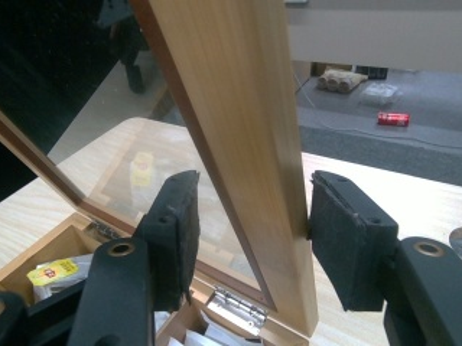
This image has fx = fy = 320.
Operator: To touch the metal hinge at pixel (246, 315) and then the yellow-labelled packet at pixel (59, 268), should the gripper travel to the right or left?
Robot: left
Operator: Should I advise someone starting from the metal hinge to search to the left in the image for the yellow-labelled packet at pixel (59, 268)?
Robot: yes
